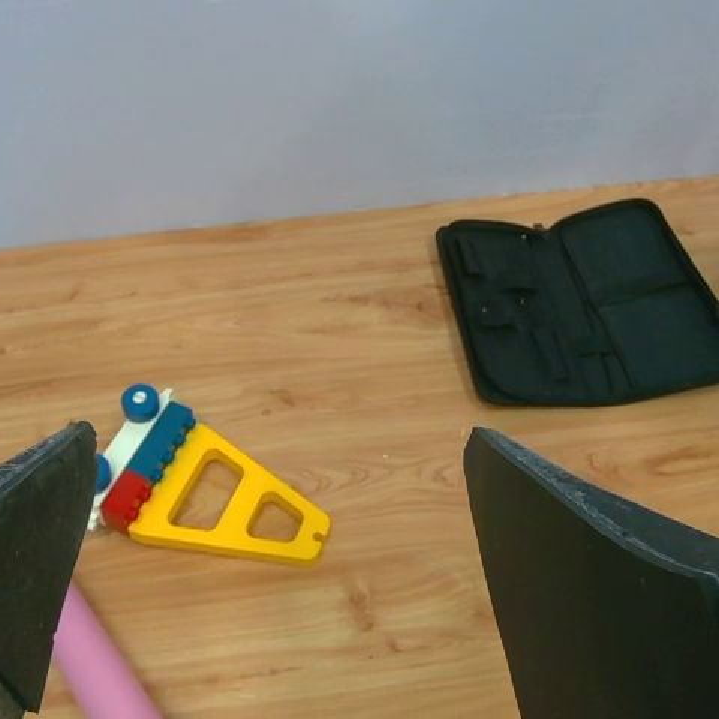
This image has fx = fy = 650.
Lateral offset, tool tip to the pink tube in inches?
left 4.0 inches
